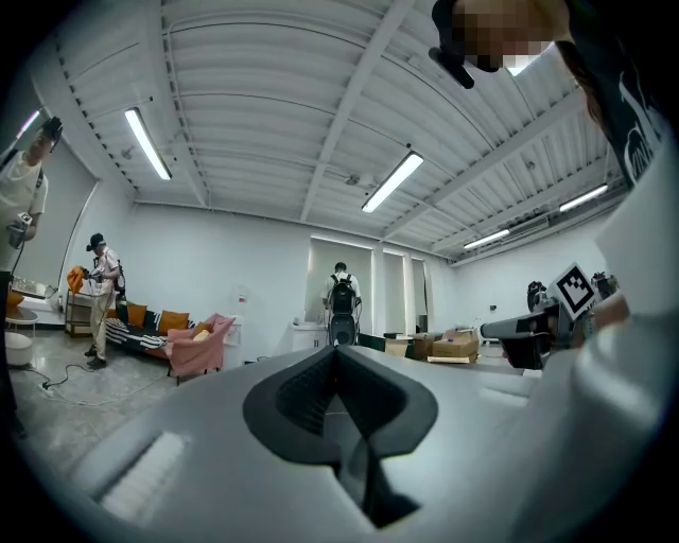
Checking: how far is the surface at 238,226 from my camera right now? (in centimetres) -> 276.7 centimetres.
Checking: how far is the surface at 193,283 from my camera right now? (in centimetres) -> 224.5 centimetres.
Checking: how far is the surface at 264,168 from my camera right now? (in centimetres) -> 198.1 centimetres.
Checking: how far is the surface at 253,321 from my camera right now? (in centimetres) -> 252.7 centimetres.
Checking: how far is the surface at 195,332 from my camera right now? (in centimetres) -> 153.4 centimetres.
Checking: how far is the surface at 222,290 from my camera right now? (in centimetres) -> 244.0 centimetres.
